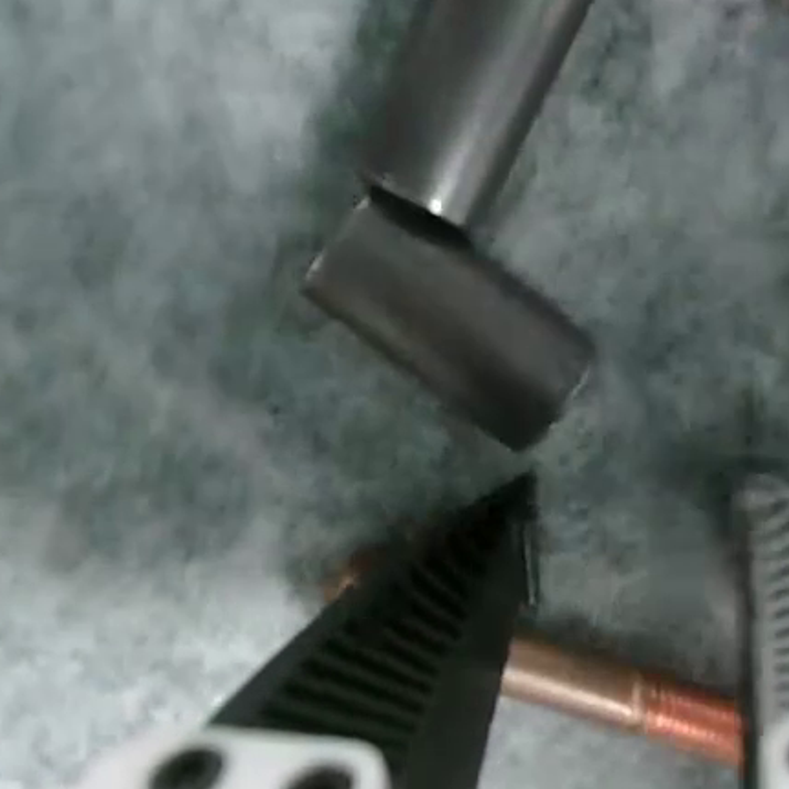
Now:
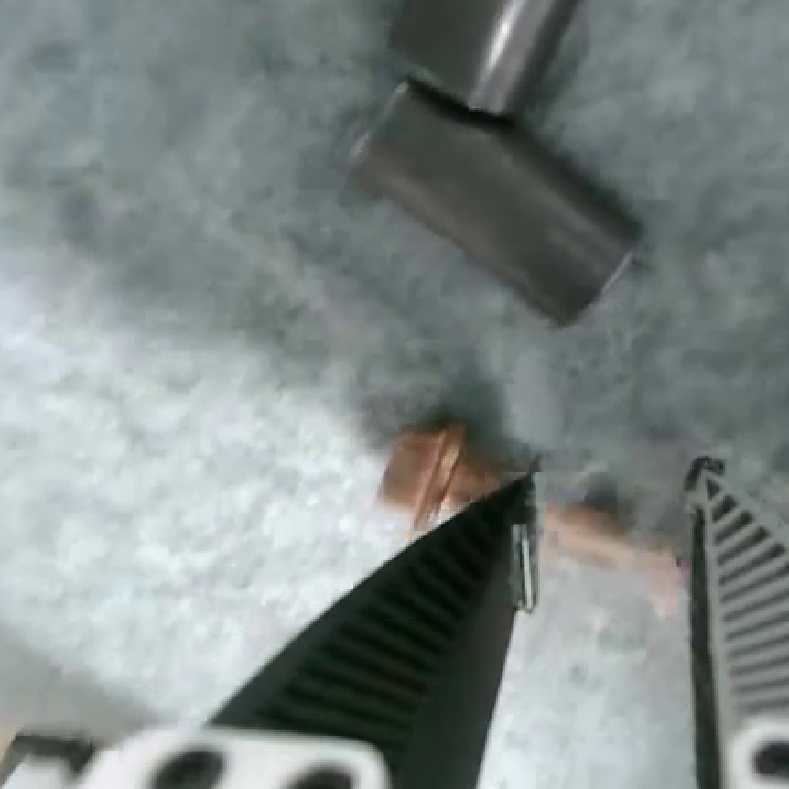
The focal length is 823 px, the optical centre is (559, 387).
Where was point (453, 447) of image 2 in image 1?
hidden
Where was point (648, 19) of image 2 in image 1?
[586, 149]
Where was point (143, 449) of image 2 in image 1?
[5, 650]
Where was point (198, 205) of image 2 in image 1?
[107, 349]
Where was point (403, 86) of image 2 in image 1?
[364, 202]
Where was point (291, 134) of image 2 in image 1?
[223, 267]
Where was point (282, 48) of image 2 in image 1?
[219, 181]
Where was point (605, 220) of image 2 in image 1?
[564, 327]
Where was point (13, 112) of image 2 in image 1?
out of view
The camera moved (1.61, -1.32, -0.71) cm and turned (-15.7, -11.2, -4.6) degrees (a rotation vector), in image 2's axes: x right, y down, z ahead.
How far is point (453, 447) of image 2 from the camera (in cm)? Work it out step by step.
Match in image 1: hidden, so can't triangulate
Estimated depth ~ 12.9 cm
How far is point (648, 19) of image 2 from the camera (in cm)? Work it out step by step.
Match in image 1: (586, 149)
Lens distortion: small
Corrected for the turn = (586, 149) rotated by (15.7, 11.2, 4.6) degrees = (798, -126)
Parallax in x = 798 - 648 = 150 px
Pixels from centre = 798 - 559 = 239 px
Depth = (focal length * move right - pixels from centre * move ahead) / parallax = (823 * 1.61 - 239 * (-0.71)) / 150 = (1325.03 - (-169.69)) / 150 = 1494.72 / 150 = 10.0 cm
